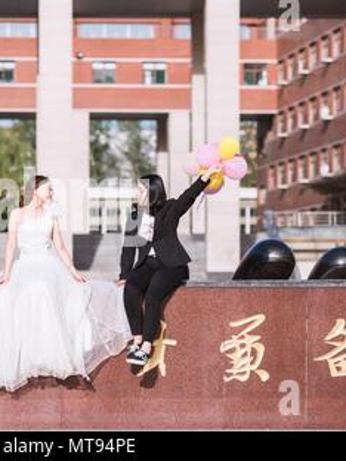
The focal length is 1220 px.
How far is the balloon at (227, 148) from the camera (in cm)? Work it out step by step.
Edge pixels: (228, 136), (228, 159)
Physical size ≈ 20.7 cm
Apparent size = 159 - 136 = 23 px
Depth = focal length × physical size / apparent size = 1220 × 20.7 / 23 = 1098.0 cm
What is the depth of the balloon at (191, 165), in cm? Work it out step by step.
Edge pixels: (190, 152), (193, 176)
Physical size ≈ 22.2 cm
Apparent size = √((193 - 190)² + (176 - 152)²) = 24 px
Depth = focal length × physical size / apparent size = 1220 × 22.2 / 24 = 1128.5 cm
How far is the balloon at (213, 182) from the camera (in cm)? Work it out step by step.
Edge pixels: (220, 172), (211, 194)
Physical size ≈ 22.3 cm
Apparent size = √((220 - 211)² + (194 - 172)²) = 24 px
Depth = focal length × physical size / apparent size = 1220 × 22.3 / 24 = 1133.6 cm
